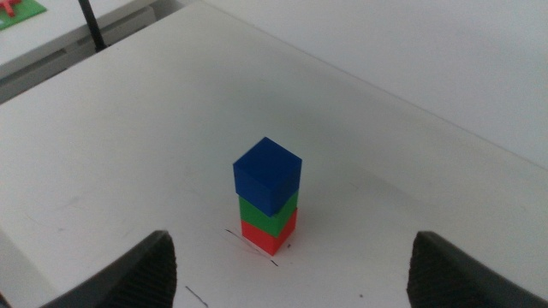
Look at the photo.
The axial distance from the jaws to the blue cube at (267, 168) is 25cm.
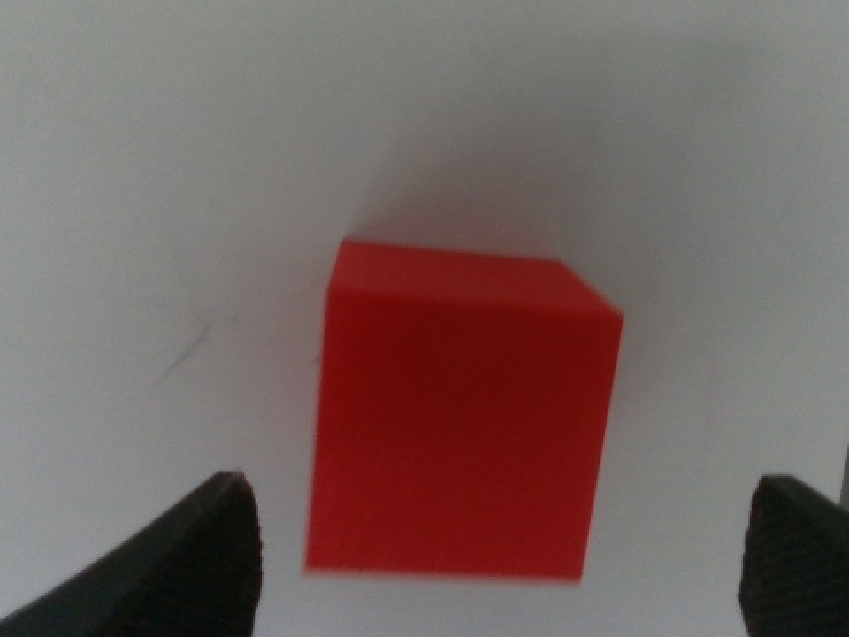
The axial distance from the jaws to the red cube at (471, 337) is 2cm.
